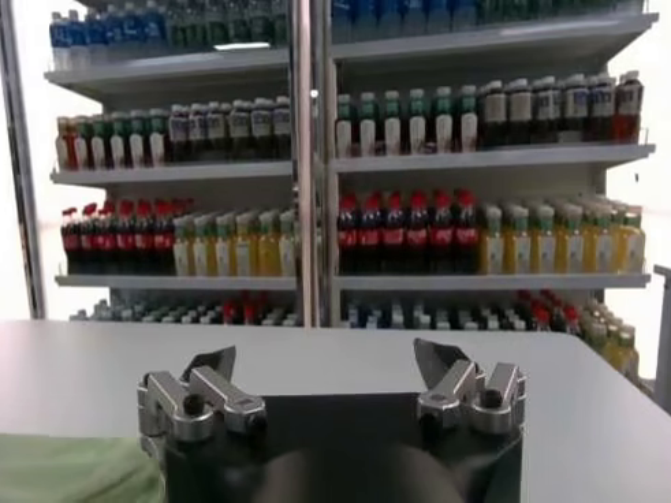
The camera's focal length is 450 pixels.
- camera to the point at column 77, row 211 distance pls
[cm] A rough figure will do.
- approx. 156 centimeters
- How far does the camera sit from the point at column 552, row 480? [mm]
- approx. 340 millimeters
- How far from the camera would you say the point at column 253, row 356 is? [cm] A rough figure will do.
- approx. 58 centimeters
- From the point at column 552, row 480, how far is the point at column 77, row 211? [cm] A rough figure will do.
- approx. 166 centimeters
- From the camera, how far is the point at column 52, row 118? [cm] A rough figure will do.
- approx. 210 centimeters
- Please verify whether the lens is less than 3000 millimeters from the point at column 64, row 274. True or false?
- true
